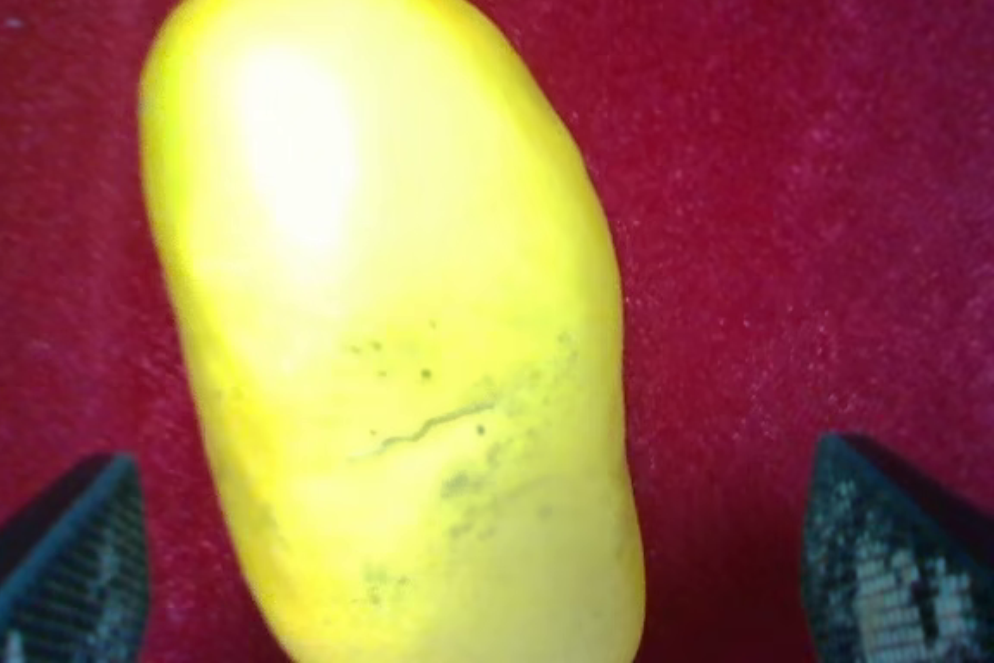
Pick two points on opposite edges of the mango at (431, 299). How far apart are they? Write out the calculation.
Actual size ~ 5.4 cm
Endpoints: (185, 359), (615, 255)
Apparent size = sqrt((615 - 185)**2 + (359 - 255)**2) = 442 px
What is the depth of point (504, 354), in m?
0.121
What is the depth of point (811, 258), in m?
0.185
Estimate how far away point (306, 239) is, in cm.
11.6
